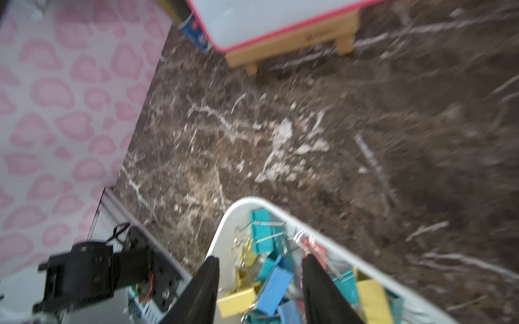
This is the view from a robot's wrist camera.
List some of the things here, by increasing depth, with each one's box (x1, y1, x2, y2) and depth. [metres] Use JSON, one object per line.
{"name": "blue binder clip", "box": [385, 289, 404, 324], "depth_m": 0.166}
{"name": "white plastic bin", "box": [207, 197, 457, 324], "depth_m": 0.172}
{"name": "teal binder clip", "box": [333, 271, 359, 304], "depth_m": 0.188}
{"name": "blue binder clip", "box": [256, 266, 294, 316], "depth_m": 0.194}
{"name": "yellow binder clip", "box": [217, 287, 257, 318], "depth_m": 0.207}
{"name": "blue binder clip", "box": [257, 252, 282, 284], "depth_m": 0.213}
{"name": "blue binder clip", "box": [273, 232, 295, 272], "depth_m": 0.232}
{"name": "blue binder clip", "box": [249, 209, 286, 254], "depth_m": 0.239}

